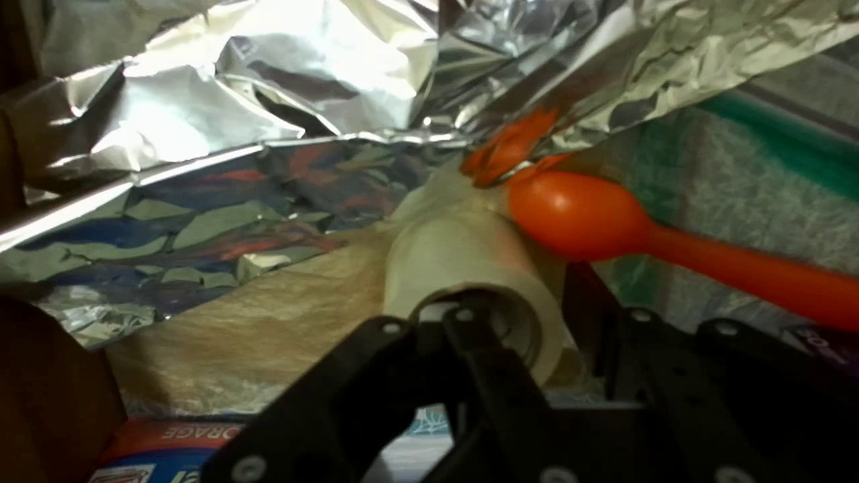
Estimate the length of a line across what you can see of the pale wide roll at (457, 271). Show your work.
True size: about 6.5 cm
Opposite edges: (394, 242), (561, 318)
Size in pixels = sqrt((561 - 394)^2 + (318 - 242)^2) = 183 px
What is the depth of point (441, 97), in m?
0.145
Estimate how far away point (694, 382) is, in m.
0.093
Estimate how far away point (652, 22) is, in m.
0.136
